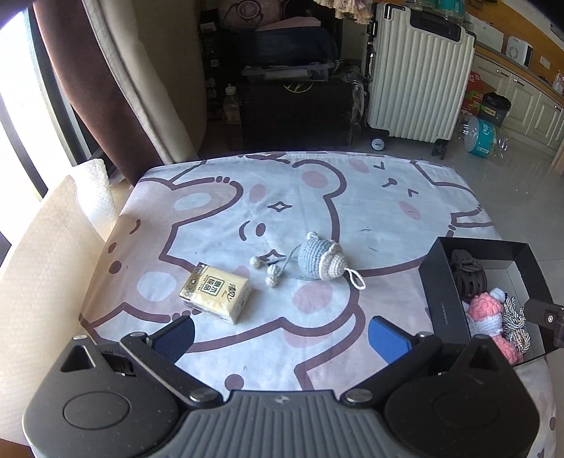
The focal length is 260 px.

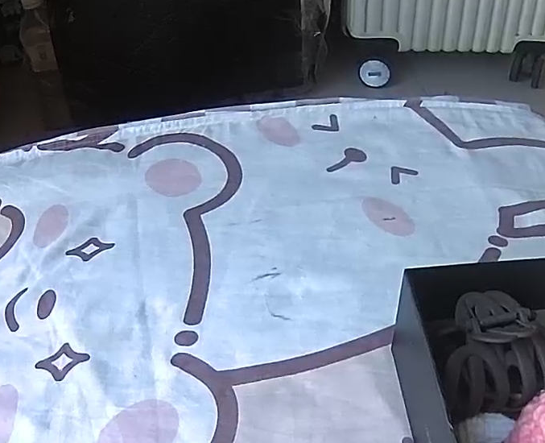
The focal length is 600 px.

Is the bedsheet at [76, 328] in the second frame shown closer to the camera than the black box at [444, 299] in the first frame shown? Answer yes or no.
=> no
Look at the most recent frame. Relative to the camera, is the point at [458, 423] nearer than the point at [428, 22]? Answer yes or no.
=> yes
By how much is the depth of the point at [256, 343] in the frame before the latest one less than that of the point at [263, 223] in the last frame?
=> 15.9 cm
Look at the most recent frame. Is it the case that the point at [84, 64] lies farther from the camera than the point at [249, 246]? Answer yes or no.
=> yes
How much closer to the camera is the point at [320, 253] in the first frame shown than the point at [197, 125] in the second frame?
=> 23.3 cm
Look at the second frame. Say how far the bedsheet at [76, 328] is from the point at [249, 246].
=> 13.3 cm
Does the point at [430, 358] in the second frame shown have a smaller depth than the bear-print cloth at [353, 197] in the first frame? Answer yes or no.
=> yes
